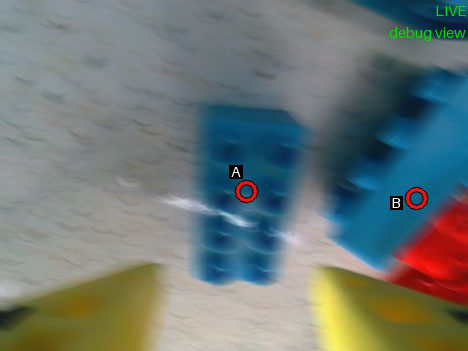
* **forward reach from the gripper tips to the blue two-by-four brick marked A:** 12 millimeters
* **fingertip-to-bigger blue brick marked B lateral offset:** 52 millimeters right
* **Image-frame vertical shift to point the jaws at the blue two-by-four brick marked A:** up
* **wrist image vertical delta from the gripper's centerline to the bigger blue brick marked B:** 29 millimeters up
